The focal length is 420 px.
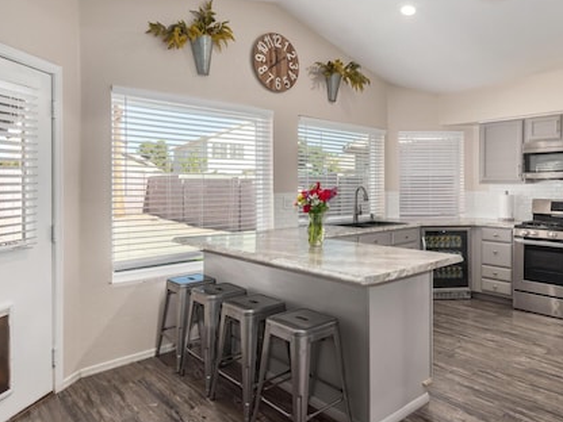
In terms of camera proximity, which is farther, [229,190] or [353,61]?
[353,61]

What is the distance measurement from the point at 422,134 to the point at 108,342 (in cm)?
438

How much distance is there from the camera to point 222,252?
2.80m

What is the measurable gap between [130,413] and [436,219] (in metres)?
4.08

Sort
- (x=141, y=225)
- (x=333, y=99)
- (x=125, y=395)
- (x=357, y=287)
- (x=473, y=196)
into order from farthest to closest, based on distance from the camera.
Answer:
(x=473, y=196), (x=333, y=99), (x=141, y=225), (x=125, y=395), (x=357, y=287)

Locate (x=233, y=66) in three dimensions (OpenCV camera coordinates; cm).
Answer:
(-43, -133, 379)

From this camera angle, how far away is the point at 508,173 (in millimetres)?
4982

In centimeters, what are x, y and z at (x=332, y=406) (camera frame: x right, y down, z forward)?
(29, 109, 241)

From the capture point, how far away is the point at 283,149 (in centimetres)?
423

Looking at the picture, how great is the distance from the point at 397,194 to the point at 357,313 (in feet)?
11.2

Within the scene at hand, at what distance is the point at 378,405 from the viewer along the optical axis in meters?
2.39

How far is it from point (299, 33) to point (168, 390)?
350cm

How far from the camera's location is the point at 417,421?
2.49m

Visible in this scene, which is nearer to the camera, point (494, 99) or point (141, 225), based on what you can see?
point (141, 225)

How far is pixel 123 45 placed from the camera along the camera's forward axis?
3206mm

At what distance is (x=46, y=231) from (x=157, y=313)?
1095mm

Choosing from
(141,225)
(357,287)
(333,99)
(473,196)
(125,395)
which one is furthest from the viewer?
(473,196)

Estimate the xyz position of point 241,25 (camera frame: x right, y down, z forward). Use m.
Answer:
(-0.37, -1.74, 3.81)

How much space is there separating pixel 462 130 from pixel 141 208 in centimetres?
428

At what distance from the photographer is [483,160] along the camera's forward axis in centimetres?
524

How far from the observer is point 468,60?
4314 millimetres

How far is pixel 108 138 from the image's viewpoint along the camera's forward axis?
3.20 metres

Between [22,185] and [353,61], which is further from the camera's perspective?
[353,61]
